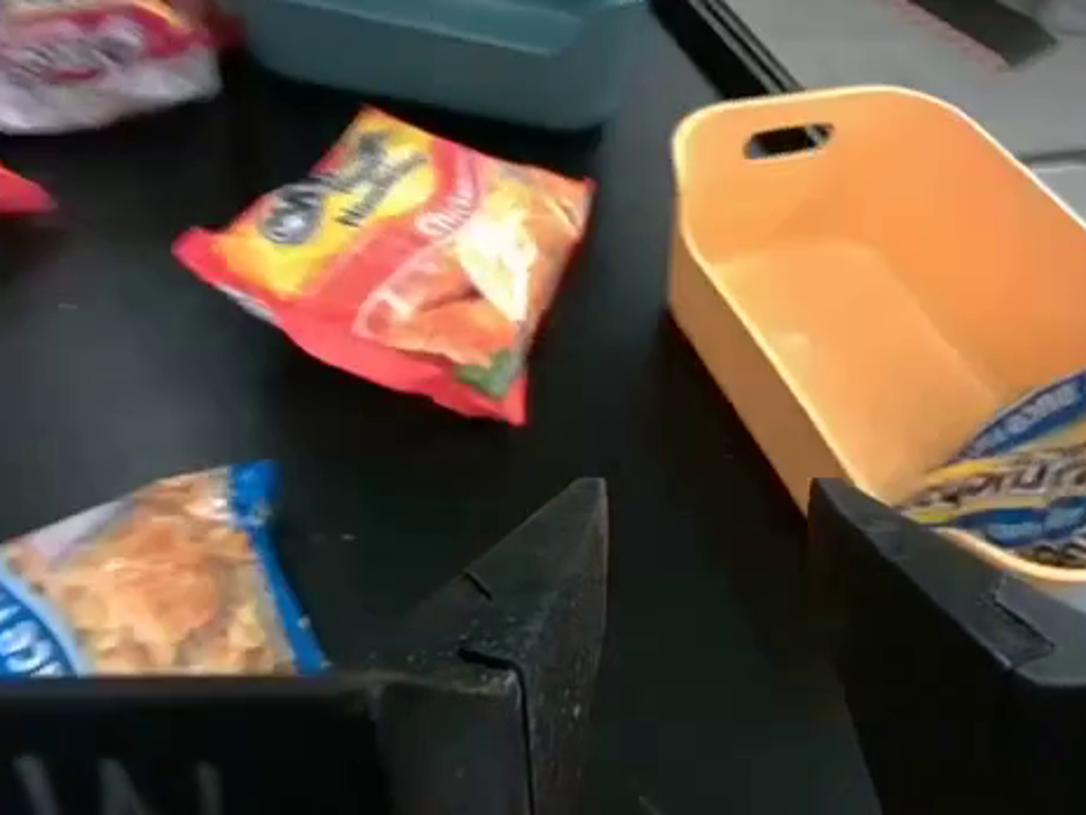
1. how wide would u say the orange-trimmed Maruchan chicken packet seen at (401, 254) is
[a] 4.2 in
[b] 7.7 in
[a]
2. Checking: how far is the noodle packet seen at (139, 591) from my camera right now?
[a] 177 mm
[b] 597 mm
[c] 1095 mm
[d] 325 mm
[a]
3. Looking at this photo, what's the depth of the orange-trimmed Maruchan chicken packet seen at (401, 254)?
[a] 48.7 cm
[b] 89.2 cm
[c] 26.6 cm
[c]
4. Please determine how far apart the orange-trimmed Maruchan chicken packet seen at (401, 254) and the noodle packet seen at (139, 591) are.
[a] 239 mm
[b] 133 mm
[b]
